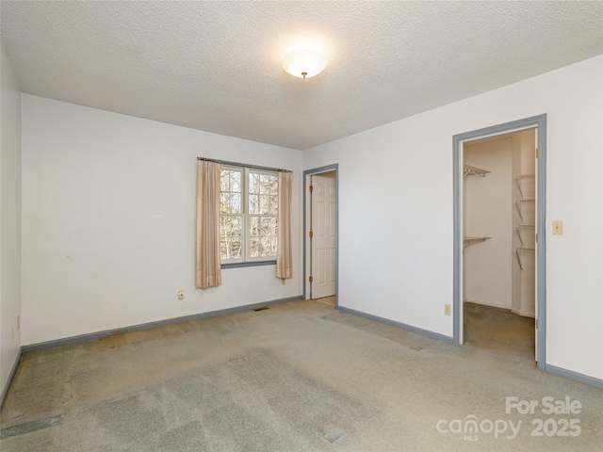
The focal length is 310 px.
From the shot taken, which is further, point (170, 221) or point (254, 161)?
point (254, 161)

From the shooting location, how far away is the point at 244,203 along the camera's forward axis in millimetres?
4742

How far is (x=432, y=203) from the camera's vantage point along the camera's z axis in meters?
3.53

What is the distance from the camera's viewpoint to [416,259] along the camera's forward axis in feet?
12.1

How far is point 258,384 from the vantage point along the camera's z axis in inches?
96.7

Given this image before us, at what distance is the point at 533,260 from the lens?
435 cm

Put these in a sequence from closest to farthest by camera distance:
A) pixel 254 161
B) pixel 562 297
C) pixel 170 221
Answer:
1. pixel 562 297
2. pixel 170 221
3. pixel 254 161

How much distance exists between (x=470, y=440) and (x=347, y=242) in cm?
299

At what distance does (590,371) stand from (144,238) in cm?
456

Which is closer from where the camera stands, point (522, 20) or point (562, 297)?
point (522, 20)

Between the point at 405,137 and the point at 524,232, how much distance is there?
7.84 ft

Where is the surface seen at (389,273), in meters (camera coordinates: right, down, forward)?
(1.14, 0.62, 4.00)

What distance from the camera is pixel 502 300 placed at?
15.7 ft

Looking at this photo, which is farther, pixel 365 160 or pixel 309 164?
pixel 309 164

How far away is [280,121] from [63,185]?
2511 mm

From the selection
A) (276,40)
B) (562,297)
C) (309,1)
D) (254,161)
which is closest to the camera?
(309,1)

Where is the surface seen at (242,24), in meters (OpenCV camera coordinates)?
(-0.38, -1.31, 2.01)

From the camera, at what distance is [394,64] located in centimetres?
251

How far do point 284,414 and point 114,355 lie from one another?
198 centimetres

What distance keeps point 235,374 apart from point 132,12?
273 cm

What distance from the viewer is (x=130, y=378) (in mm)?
2592

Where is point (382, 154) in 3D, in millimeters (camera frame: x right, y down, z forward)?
(1077, -940, 4090)

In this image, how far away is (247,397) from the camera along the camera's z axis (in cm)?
227
